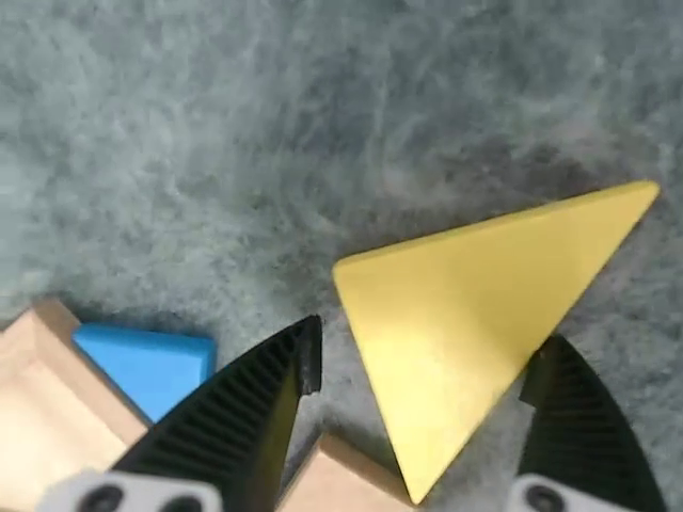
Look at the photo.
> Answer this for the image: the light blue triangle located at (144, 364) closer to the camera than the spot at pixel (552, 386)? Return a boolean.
False
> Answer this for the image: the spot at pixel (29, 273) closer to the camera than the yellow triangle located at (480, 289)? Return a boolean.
False
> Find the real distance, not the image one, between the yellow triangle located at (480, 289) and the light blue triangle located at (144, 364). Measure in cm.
Looks like 8.6 centimeters.
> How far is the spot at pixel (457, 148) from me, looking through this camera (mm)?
The depth is 106 millimeters.
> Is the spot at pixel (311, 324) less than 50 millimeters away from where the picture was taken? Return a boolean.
False
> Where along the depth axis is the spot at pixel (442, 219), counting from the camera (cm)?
Roughly 11.1 centimeters.
